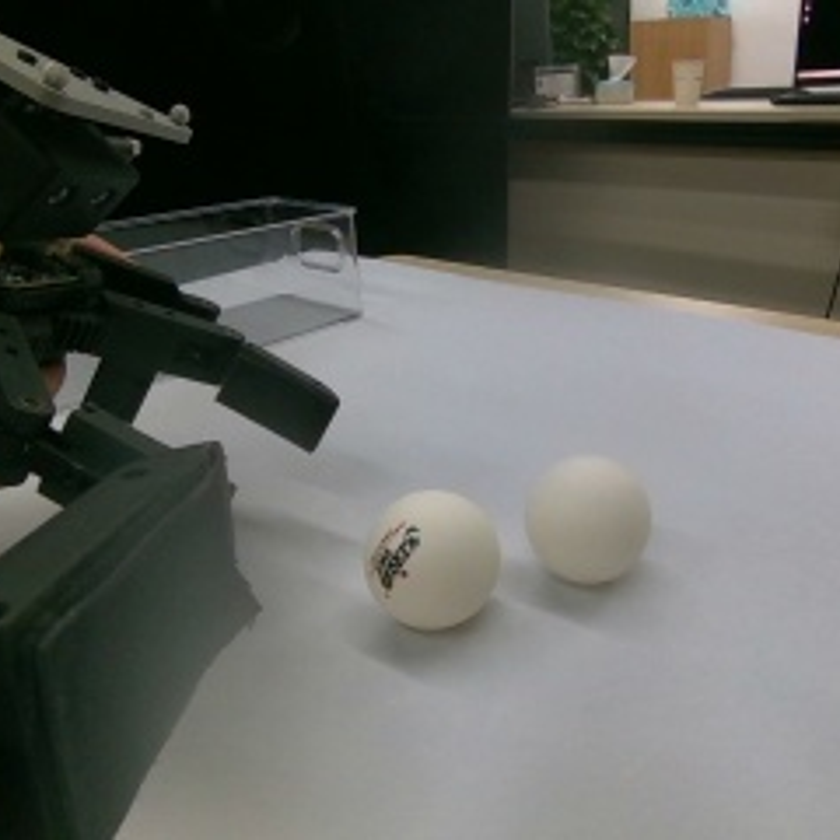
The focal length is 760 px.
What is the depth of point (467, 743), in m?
0.187
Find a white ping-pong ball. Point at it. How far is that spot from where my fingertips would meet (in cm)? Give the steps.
Where the fingertips would meet: pixel (580, 463), depth: about 11.2 cm
White ping-pong ball: pixel (586, 502), depth: about 22.4 cm
Forward = object depth - fingertip depth = 22.4 - 11.2 = 11.2 cm
Right of the fingertips: about 1.1 cm
Down from the fingertips: about 1.8 cm
Distance = sqrt(forward^2 + right^2 + down^2) = sqrt(11.2^2 + 1.1^2 + 1.8^2) = 11.4 cm
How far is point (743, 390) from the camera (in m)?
0.379
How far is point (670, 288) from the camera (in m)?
1.759
